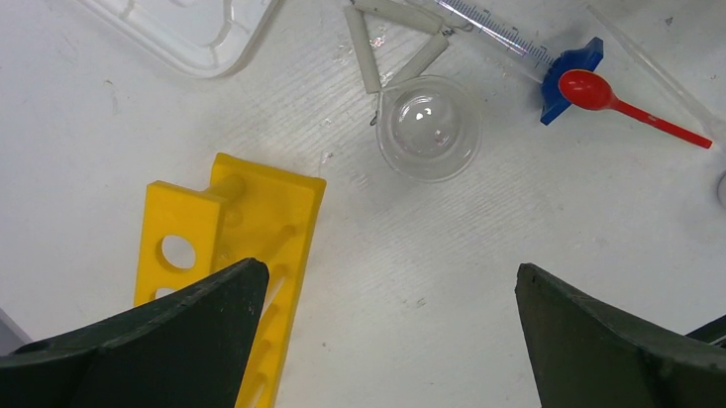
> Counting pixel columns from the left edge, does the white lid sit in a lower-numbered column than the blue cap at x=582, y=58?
yes
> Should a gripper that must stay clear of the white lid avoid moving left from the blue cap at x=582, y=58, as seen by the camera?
yes
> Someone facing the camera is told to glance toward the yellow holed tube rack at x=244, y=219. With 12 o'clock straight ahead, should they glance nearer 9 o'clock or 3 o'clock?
3 o'clock
